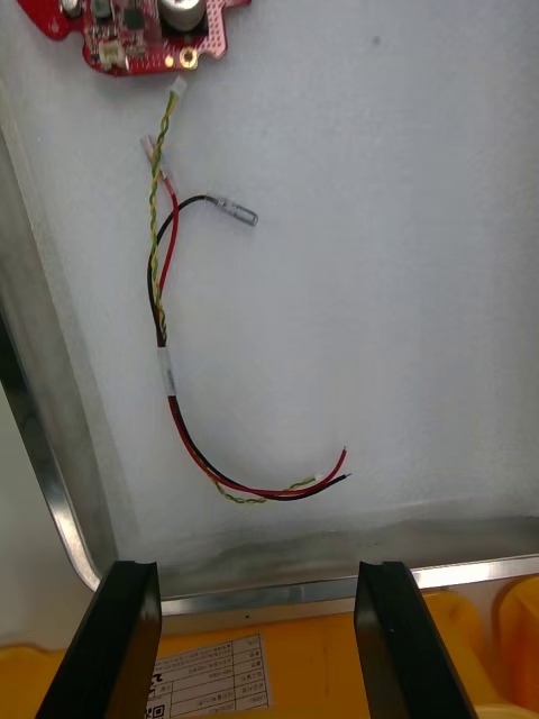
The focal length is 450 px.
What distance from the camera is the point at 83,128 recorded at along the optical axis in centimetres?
17.3

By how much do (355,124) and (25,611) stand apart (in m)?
0.31

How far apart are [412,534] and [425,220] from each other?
5.77 inches

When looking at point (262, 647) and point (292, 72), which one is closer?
point (292, 72)

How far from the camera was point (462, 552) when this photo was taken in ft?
0.67

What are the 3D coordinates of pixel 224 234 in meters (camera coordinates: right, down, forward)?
(-0.015, -0.052, 0.183)

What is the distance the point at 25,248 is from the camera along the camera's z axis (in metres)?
0.18

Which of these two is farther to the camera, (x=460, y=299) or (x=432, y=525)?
(x=432, y=525)

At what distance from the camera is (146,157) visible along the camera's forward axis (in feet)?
0.58

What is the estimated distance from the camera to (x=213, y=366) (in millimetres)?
201

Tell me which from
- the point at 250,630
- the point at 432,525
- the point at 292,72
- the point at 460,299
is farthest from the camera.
the point at 250,630

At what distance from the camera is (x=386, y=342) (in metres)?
0.19

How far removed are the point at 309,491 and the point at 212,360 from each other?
0.08 metres

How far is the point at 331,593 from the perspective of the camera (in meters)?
0.20

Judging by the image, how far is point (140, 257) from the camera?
187 mm

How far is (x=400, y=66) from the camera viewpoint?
0.16 m

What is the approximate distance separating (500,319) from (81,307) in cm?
18.2

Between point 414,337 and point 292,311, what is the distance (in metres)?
0.06

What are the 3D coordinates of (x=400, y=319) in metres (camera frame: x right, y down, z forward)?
(0.061, -0.017, 0.191)

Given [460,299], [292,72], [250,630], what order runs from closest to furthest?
[292,72]
[460,299]
[250,630]

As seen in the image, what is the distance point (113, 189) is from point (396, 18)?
0.12 metres

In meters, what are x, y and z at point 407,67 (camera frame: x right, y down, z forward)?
(0.055, -0.109, 0.163)
